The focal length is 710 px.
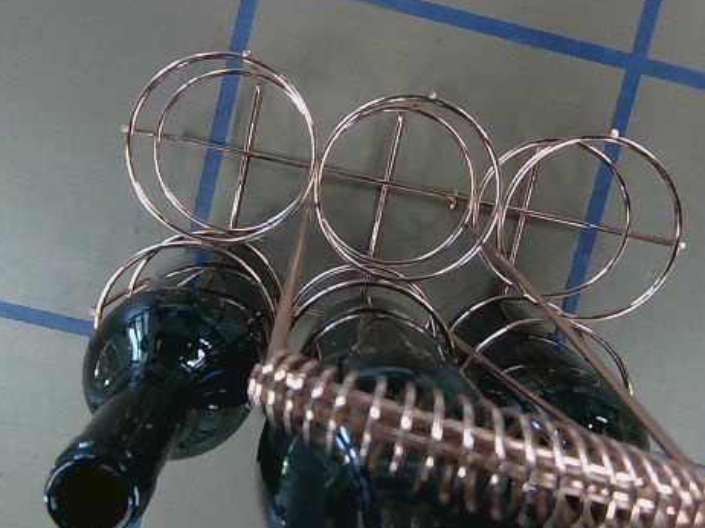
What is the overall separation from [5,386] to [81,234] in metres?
0.111

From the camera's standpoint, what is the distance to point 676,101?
432 millimetres

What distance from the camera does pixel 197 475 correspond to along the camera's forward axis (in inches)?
18.10

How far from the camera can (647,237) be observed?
0.440 m

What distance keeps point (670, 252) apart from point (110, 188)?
351mm

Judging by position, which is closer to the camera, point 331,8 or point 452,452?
point 452,452

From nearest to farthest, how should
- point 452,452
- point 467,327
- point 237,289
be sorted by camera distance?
point 452,452 → point 237,289 → point 467,327

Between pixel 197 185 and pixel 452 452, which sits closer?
pixel 452 452

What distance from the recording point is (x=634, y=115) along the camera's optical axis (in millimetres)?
432

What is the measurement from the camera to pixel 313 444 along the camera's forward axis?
0.130 metres

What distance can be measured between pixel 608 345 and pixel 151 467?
0.324 m

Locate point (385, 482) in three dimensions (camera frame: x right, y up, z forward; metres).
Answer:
(0.006, -0.040, 0.129)

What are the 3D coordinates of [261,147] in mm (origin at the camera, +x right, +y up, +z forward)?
(-55, 71, 428)

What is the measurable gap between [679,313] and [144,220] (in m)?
0.342

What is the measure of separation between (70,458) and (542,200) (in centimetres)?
32.6

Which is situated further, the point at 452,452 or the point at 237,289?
the point at 237,289

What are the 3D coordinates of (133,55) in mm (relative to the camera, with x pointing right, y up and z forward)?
(-131, 125, 419)

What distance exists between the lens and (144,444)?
203 mm

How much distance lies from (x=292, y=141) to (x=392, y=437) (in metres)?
0.324

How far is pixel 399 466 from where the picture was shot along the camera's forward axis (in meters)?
0.125

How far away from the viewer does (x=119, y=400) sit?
22.2 centimetres

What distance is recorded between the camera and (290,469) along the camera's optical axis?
0.520 feet

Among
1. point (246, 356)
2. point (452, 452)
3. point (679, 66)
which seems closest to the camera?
point (452, 452)
